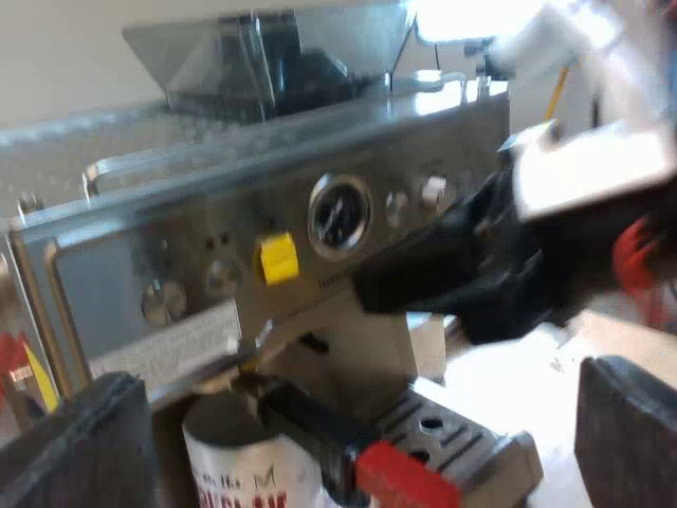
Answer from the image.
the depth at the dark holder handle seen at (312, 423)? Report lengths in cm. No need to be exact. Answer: About 31 centimeters from the camera.
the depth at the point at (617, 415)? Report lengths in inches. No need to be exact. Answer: I'd say 4 inches.
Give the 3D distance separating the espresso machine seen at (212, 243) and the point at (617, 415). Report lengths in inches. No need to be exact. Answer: Around 8 inches.
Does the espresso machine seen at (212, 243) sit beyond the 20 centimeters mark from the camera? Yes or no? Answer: yes
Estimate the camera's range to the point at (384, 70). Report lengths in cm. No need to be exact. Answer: It's about 41 centimeters away.
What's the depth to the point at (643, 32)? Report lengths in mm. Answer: Estimated at 233 millimeters.
